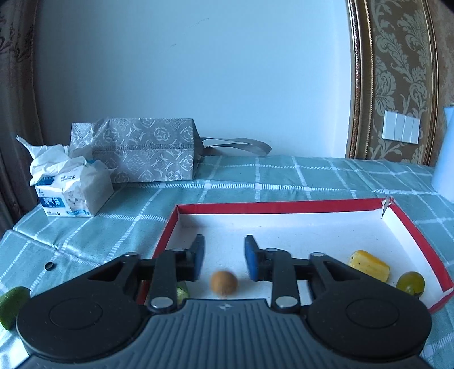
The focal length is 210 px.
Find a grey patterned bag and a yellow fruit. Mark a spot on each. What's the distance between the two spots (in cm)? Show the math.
Grey patterned bag: pixel (141, 150), depth: about 39.6 cm
Yellow fruit: pixel (369, 265), depth: about 17.0 cm
Difference across the image: about 34.9 cm
Depth difference = 39.6 - 17.0 = 22.6 cm
Distance = sqrt(difference across the image^2 + depth difference^2) = sqrt(34.9^2 + 22.6^2) = 41.6 cm
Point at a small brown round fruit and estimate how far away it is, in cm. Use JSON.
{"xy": [224, 283], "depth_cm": 17.5}
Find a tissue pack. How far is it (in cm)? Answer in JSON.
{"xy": [74, 193], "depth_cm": 28.1}
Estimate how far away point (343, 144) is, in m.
0.57
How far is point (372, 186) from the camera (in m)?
0.36
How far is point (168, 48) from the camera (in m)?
0.56
